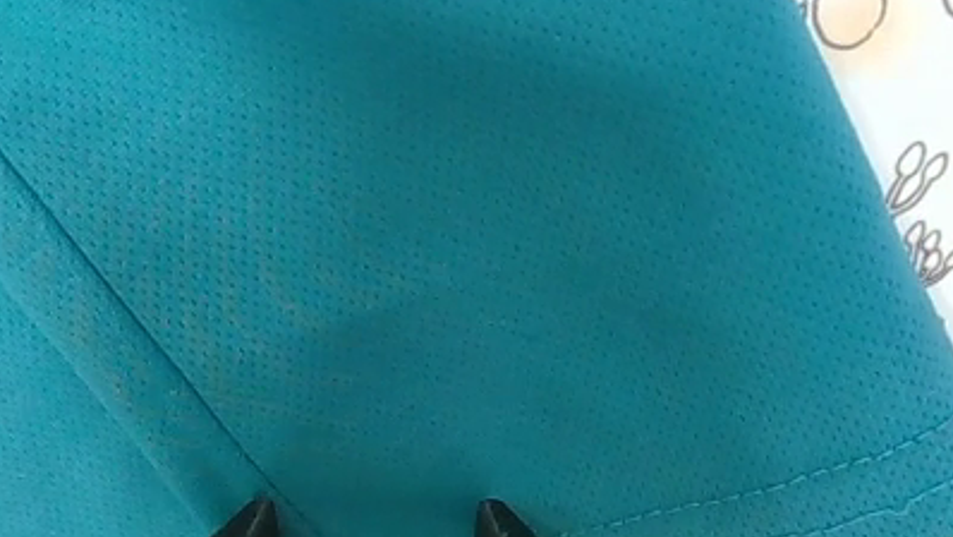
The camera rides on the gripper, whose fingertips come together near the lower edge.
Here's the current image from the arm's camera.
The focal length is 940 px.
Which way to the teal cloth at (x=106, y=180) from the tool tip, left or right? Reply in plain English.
To reach the teal cloth at (x=106, y=180), the hand has to go left.

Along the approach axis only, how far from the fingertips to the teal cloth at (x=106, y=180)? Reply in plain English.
Projected onto the approach axis, the distance from the fingertips to the teal cloth at (x=106, y=180) comes to 3.0 cm.

